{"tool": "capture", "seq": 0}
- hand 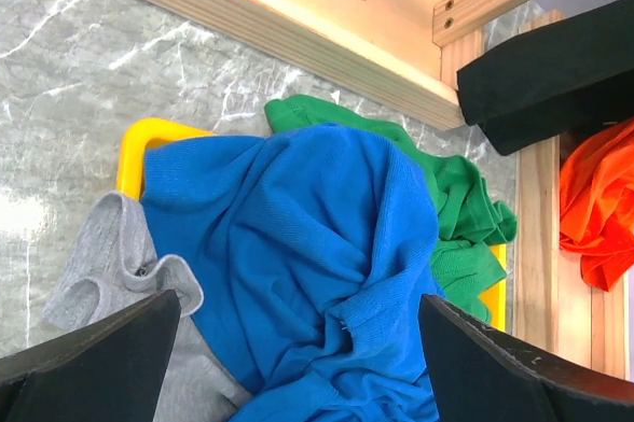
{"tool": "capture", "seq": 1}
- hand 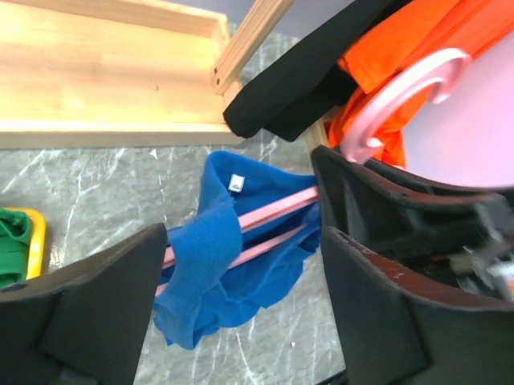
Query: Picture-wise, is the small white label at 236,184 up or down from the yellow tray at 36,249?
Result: Up
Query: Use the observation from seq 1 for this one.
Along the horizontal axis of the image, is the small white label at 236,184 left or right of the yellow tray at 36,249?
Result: Right
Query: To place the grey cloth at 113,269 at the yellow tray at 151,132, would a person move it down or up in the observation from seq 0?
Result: Up
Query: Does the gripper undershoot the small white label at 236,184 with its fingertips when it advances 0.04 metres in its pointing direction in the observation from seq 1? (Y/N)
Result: Y
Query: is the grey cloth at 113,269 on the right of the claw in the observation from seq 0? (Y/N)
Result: N
